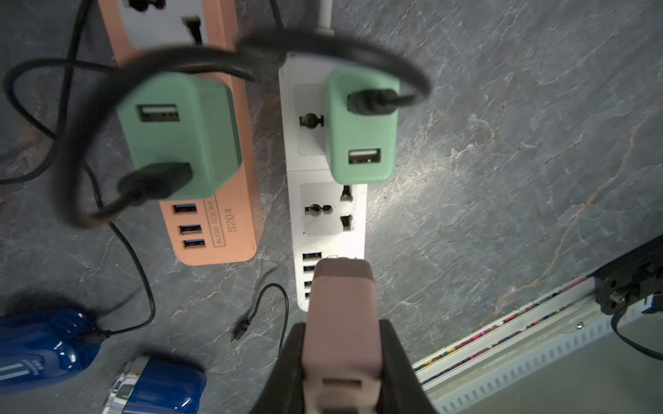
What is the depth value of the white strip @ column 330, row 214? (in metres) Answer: 0.146 metres
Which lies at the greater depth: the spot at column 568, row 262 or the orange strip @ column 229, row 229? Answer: the spot at column 568, row 262
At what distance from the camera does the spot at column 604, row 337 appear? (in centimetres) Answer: 30.2 centimetres
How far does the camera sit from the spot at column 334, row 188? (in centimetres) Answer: 14.0 centimetres
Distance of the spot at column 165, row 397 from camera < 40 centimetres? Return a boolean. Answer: true
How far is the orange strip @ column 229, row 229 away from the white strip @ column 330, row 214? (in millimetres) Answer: 62 millimetres
